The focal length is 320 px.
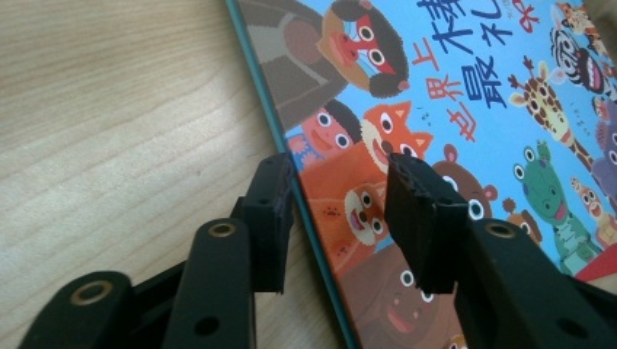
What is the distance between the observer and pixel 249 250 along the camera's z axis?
0.063 m

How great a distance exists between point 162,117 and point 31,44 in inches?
1.71

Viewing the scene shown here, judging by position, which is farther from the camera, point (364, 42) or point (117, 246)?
point (364, 42)

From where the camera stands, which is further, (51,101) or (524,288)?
(51,101)

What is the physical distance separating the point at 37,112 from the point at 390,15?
0.460 feet

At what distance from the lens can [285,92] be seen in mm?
105

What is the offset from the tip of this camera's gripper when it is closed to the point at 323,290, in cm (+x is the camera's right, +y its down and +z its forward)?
(-0.4, 4.0, 0.3)

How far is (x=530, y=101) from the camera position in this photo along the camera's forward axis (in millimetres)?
174

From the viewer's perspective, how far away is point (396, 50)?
0.140 meters

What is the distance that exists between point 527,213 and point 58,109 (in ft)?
0.652

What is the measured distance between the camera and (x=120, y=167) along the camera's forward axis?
0.329 ft

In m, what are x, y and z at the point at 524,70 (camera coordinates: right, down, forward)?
(0.122, -0.059, 0.177)

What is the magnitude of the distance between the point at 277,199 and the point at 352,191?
0.132ft

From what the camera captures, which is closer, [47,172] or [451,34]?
[47,172]

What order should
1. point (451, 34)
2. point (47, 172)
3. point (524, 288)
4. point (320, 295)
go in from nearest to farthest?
point (524, 288)
point (47, 172)
point (320, 295)
point (451, 34)

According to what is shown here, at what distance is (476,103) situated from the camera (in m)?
0.156

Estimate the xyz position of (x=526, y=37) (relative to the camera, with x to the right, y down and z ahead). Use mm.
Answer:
(128, -81, 184)

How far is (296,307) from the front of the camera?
111 mm

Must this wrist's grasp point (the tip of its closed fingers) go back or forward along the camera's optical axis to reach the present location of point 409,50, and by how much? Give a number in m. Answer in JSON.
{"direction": "forward", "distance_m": 0.032}

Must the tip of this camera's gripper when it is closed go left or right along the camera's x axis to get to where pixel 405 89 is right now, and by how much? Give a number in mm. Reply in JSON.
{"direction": "right", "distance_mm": 32}

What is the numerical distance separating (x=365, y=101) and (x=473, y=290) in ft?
0.257

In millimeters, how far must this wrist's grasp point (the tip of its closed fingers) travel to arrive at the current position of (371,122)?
28

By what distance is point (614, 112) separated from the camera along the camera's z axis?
0.216 meters

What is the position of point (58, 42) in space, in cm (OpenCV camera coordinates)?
(-8.1, -4.3, 10.2)

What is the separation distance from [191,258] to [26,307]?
6.0cm

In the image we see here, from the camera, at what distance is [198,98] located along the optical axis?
4.57 inches

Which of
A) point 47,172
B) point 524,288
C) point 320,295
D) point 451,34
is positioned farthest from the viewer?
point 451,34
